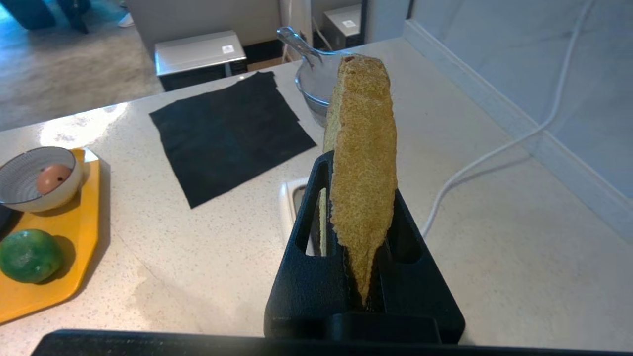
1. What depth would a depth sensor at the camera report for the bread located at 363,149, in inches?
About 3.6 inches from the camera.
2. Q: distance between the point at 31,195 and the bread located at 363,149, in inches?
Estimated: 25.2 inches.
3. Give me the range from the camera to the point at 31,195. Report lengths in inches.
Somewhere near 20.2 inches.
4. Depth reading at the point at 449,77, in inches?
28.1 inches.
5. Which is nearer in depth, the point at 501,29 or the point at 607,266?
Closer: the point at 607,266
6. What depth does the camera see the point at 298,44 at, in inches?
24.6 inches from the camera.
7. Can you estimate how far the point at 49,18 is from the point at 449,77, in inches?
Best guess: 126.3 inches.
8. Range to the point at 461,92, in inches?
Around 27.0 inches.
